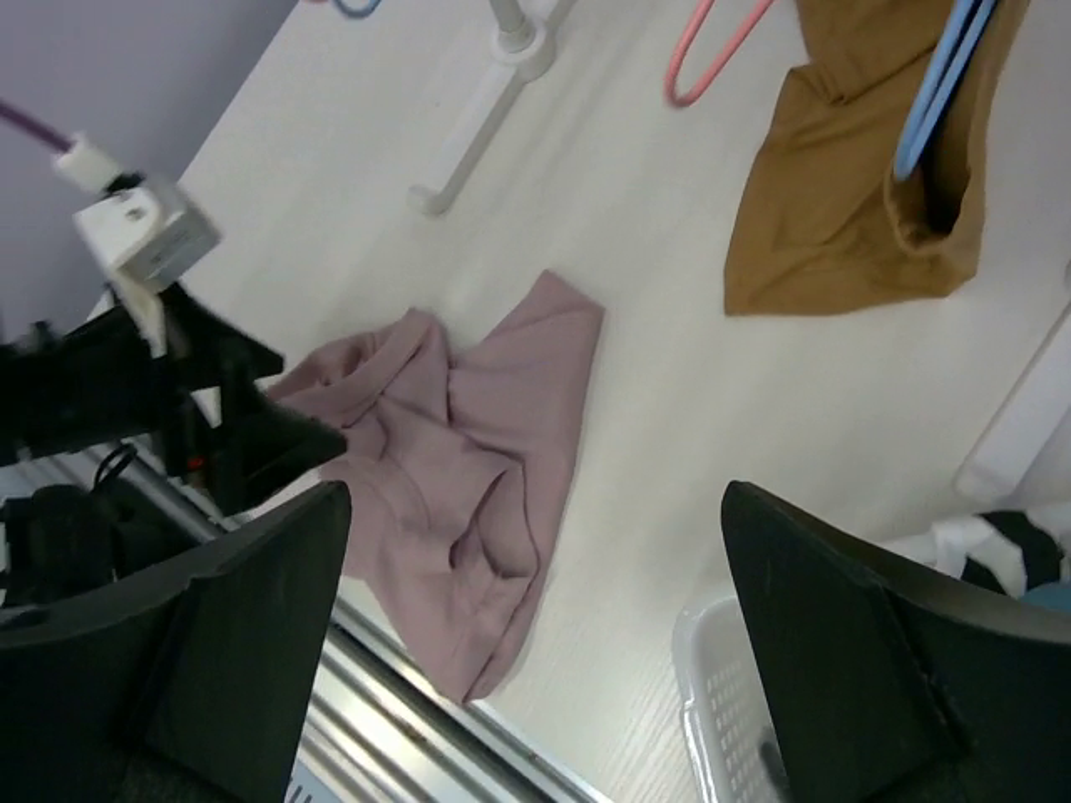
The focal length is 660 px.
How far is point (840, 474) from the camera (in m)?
0.463
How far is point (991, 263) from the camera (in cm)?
46.8
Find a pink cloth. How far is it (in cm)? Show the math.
Pixel: (459, 460)
Edge pixels: (419, 311), (539, 597)
Size in the image = sqrt((539 - 419)^2 + (597 - 311)^2) = 310 px
True size ≈ 26.0 cm
Distance from the camera = focal length * true size / size in the image = 660 * 26.0 / 310 = 55.4 cm
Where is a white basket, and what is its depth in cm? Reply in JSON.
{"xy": [723, 711], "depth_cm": 37.6}
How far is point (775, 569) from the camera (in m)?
0.118
